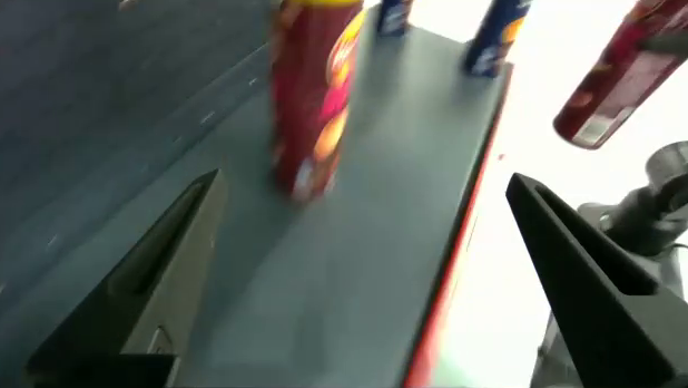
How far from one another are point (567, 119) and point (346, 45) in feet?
1.051

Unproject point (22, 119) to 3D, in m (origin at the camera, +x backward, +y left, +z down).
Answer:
(-0.240, 0.213, -0.049)

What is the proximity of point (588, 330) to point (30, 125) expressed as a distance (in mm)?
324

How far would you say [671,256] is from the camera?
0.521 meters

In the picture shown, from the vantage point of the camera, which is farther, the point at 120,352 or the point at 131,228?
the point at 131,228

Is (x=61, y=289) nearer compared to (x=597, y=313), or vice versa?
(x=597, y=313)

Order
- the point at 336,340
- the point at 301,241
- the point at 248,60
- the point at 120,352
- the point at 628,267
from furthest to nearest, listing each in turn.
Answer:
the point at 248,60
the point at 301,241
the point at 336,340
the point at 628,267
the point at 120,352

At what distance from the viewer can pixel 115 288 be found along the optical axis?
3.05 inches

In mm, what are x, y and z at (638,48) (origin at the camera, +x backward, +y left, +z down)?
(-351, -281, -139)

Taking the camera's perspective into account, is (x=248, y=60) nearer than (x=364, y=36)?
Yes

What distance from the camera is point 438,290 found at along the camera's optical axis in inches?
12.76

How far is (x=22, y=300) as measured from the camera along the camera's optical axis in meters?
0.278

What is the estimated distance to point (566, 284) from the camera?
0.308 feet

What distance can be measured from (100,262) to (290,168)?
0.587 feet

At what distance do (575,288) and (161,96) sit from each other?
1.181ft

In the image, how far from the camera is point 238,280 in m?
0.307

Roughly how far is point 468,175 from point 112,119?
0.359 m

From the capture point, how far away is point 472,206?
1.291ft

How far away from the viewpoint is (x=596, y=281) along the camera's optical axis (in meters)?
0.083

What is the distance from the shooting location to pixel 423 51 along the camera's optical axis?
0.603 meters

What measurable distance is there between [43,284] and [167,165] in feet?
0.486

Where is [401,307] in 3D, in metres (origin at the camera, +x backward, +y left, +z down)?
(-0.309, -0.049, 0.097)

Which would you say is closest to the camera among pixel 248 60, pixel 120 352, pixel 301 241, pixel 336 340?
pixel 120 352
